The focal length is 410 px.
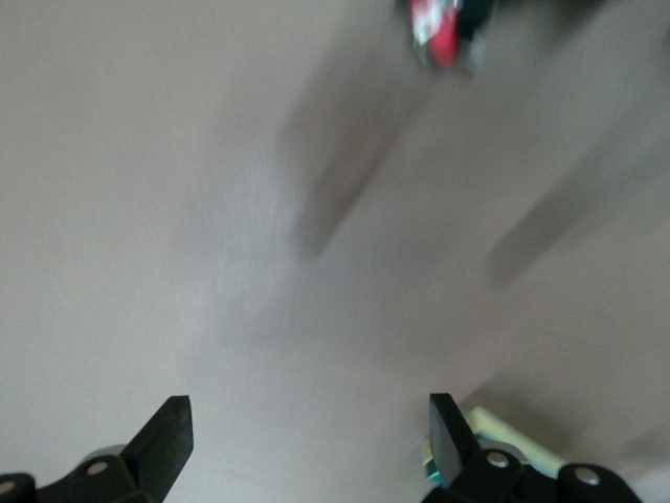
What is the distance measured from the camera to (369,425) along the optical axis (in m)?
0.251

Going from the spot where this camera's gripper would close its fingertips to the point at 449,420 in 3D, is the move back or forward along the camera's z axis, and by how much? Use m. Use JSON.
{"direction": "back", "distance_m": 0.038}

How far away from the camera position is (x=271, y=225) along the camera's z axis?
0.190m

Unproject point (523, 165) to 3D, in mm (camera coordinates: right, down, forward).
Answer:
(73, -34, 157)

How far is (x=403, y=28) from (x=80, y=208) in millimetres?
175

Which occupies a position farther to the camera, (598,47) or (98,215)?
(98,215)

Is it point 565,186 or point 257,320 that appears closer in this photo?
point 565,186

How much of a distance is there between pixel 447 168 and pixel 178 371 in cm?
20.4

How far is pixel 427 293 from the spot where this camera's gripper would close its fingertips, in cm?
7.4

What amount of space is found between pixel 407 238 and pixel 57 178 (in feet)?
0.567

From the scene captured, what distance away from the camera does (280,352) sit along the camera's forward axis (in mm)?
232

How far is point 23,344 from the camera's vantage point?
0.270 metres

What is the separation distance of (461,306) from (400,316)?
0.030m

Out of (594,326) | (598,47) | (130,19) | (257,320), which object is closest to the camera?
(598,47)

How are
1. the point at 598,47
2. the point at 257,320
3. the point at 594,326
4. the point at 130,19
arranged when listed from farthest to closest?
the point at 257,320, the point at 594,326, the point at 130,19, the point at 598,47

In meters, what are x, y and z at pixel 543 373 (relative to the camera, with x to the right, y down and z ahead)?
(0.107, 0.062, 0.208)

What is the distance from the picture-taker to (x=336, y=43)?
14.6 cm

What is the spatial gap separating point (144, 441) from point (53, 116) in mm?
151

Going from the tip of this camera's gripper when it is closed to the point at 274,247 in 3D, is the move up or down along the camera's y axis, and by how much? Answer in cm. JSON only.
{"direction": "up", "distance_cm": 6.2}

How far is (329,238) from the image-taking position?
18.8 cm

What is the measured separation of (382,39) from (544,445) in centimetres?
23.4

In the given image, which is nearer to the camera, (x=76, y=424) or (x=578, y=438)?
(x=578, y=438)

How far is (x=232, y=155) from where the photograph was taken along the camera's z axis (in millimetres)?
176

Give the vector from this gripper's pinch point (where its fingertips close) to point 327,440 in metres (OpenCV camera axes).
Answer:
(0.004, 0.064, 0.102)

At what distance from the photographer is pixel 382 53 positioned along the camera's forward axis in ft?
0.476

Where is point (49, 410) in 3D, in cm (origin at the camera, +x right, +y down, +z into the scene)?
(-21.9, 12.0, 30.6)

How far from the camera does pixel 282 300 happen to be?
212 mm
